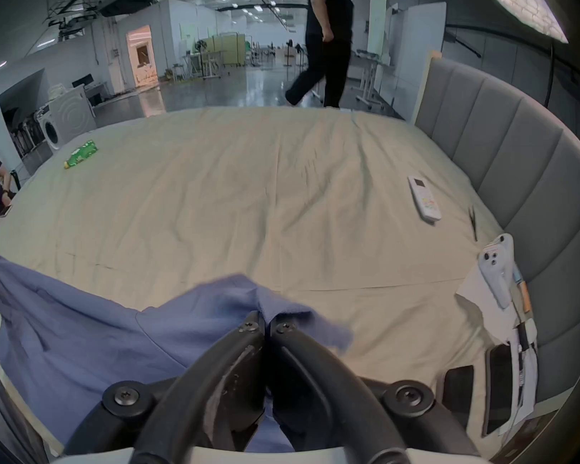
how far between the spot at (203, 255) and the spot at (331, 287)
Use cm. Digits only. 18.7
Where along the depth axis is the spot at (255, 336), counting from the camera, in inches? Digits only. 3.1
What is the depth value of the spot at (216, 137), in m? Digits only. 0.518
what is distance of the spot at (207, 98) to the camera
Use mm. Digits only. 2652
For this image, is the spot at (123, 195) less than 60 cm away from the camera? yes
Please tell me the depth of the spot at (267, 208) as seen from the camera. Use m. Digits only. 0.346
